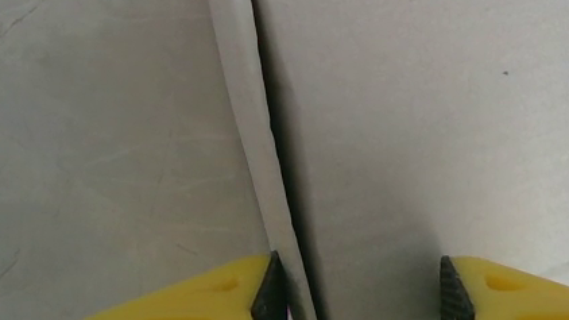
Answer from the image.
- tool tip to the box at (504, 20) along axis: 3 centimetres
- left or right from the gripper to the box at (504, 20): right
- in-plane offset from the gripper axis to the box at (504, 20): right: 3 centimetres, then up: 4 centimetres
